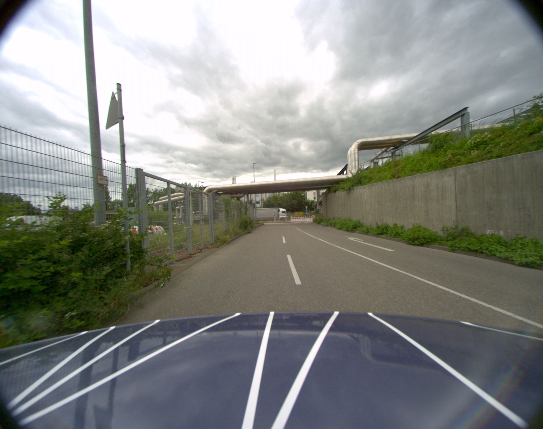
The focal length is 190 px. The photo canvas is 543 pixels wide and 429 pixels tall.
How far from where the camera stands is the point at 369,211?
14.8 m

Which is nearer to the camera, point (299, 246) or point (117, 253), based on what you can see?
point (117, 253)

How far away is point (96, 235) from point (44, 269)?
116cm

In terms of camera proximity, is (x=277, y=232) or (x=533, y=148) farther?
(x=277, y=232)

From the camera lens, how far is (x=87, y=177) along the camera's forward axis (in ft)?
12.1

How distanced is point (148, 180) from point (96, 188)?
151 centimetres

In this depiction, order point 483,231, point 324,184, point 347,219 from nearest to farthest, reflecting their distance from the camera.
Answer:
point 483,231 < point 347,219 < point 324,184

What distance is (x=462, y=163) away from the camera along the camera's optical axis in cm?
891

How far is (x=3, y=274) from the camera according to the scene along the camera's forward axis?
2.18 m

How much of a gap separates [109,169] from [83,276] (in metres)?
2.07

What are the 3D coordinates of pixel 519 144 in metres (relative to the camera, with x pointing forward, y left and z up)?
(7.78, -10.05, 2.95)

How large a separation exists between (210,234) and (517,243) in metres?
11.6

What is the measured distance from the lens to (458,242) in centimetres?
698

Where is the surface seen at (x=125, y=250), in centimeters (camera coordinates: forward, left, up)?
(333, 257, -59)

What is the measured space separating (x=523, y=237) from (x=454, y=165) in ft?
12.9

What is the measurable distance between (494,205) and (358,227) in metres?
7.52

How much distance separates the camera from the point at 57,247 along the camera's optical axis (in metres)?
2.78

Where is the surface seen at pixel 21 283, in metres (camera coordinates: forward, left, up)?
(2.42, 3.19, -0.85)

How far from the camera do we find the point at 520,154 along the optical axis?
7.19 meters

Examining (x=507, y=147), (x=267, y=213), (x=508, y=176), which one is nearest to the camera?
(x=508, y=176)

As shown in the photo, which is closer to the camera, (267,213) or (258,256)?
(258,256)

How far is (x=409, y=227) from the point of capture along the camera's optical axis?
1075 centimetres

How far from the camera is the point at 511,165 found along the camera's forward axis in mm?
6325
